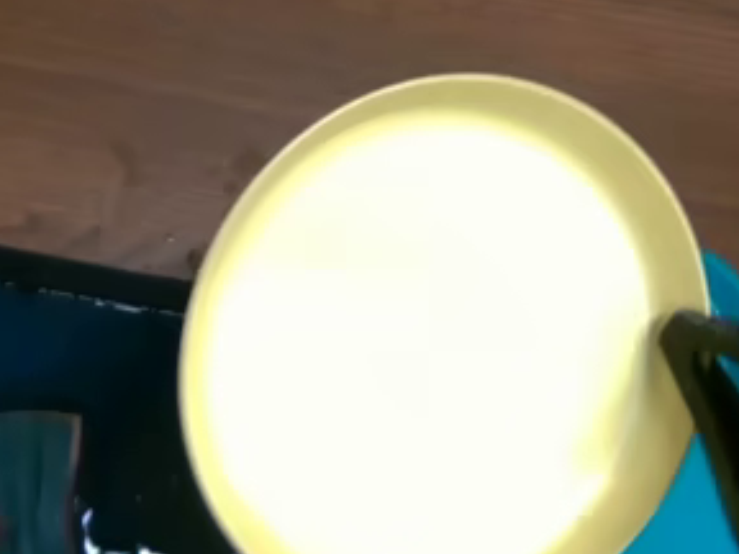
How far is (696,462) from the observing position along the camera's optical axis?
0.52 metres

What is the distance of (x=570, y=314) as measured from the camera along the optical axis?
0.31 metres

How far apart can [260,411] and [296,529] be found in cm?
4.2

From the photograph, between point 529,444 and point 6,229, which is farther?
point 6,229

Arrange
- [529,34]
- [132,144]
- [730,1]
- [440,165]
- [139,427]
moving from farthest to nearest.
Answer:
[730,1]
[529,34]
[132,144]
[139,427]
[440,165]

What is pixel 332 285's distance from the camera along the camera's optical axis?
10.72 inches

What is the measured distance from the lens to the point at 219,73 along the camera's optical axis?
0.50 meters

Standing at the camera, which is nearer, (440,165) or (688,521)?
(440,165)

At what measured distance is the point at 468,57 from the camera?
564 millimetres

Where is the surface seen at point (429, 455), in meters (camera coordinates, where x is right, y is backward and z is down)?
(0.020, -0.290, 0.062)

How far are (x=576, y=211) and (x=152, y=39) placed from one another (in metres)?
0.30

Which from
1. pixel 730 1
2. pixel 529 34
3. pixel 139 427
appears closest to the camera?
pixel 139 427

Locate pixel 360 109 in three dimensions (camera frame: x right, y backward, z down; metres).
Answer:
(-0.004, -0.256, -0.050)

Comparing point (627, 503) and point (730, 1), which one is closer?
point (627, 503)

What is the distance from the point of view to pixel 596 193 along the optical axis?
306mm

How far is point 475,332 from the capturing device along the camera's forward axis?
0.970 ft

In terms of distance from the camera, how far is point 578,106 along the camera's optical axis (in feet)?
0.93

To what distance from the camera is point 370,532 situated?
0.919ft

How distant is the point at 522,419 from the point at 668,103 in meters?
0.38

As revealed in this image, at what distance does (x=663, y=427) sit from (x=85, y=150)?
1.064ft

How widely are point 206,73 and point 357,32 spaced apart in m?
0.10

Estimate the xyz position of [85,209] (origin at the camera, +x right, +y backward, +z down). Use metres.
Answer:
(-0.155, -0.444, -0.037)

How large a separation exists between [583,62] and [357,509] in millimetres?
413
